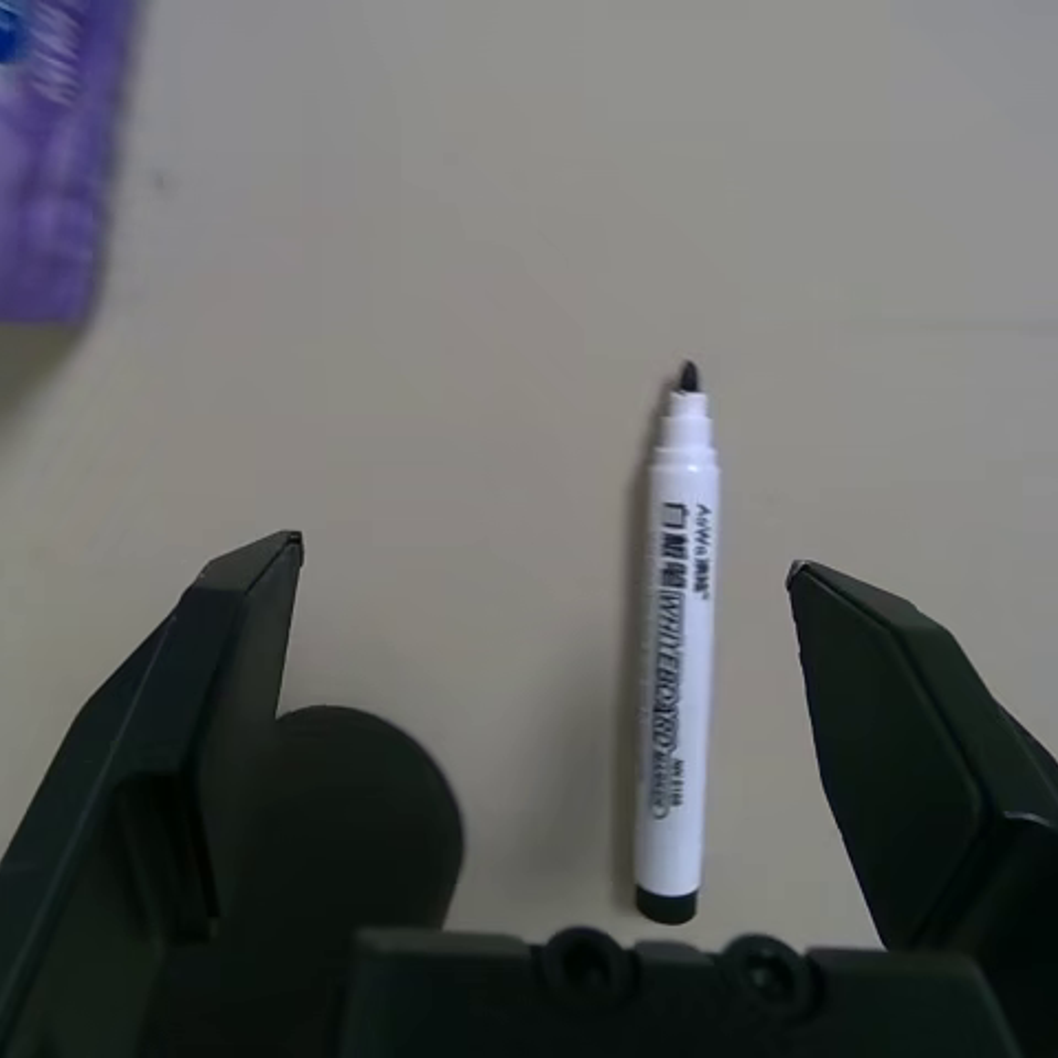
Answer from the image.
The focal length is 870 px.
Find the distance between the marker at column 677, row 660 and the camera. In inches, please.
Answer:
about 7.1 in
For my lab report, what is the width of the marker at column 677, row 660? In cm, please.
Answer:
about 1.5 cm
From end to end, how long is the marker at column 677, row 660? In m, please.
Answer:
about 0.121 m
